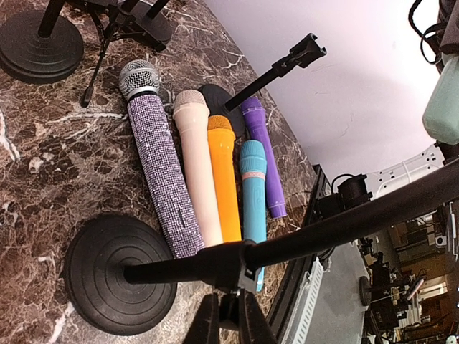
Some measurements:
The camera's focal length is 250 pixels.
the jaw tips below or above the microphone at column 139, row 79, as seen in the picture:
Below
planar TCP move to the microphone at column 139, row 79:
Left by 9.7cm, then up by 8.1cm
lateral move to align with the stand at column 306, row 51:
Right by 11.6cm
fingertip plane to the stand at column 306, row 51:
29.4cm
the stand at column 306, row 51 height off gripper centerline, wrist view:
Up by 12.0cm
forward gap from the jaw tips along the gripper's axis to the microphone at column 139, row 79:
20.6cm
